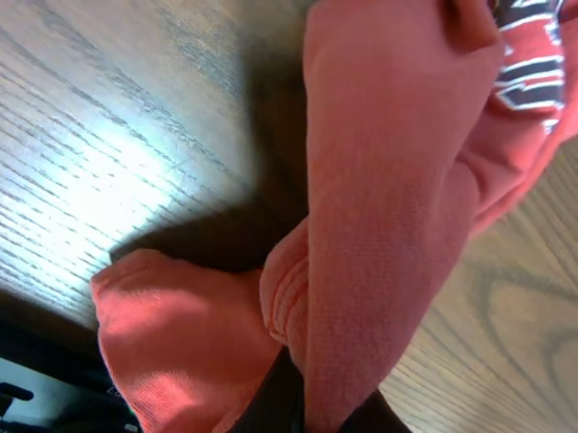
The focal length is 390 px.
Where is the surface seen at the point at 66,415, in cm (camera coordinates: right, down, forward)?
(-10.9, 9.8, 19.9)

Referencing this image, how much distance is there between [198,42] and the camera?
18.2 centimetres

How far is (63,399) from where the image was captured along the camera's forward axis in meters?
0.196

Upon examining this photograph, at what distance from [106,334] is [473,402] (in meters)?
0.267

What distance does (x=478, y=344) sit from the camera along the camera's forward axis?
0.898 ft

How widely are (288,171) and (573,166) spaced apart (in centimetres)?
18.8

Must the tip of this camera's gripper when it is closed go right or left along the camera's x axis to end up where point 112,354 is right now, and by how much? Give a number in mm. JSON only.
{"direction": "left", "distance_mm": 85}

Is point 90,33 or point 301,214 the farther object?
point 301,214

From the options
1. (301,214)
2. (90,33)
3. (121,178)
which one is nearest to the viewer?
(90,33)

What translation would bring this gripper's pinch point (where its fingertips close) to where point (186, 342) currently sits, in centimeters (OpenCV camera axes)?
(-5.3, 2.4, 8.7)

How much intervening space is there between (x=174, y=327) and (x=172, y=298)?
0.013 m

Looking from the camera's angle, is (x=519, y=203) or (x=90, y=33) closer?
(x=90, y=33)

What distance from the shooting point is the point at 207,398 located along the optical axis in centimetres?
17.4

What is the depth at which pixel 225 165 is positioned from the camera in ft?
0.663

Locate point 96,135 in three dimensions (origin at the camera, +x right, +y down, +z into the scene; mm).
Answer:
(-89, -38, 188)

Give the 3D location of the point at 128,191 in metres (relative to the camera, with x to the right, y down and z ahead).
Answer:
(-0.079, -0.012, 0.198)

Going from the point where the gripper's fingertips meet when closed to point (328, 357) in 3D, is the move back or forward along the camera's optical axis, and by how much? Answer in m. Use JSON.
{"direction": "back", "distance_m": 0.018}

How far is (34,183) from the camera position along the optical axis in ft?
0.624

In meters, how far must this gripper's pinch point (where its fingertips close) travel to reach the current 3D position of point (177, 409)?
0.109

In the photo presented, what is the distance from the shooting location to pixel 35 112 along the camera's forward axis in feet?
0.592

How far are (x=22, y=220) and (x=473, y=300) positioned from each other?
268mm

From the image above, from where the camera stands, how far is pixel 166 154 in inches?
7.71

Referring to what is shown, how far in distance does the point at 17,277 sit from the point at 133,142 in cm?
9.0

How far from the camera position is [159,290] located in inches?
7.35

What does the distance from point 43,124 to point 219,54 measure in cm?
8.5

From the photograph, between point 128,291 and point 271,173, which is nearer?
point 128,291

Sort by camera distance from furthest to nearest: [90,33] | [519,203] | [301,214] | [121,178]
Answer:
[519,203] > [301,214] > [121,178] > [90,33]
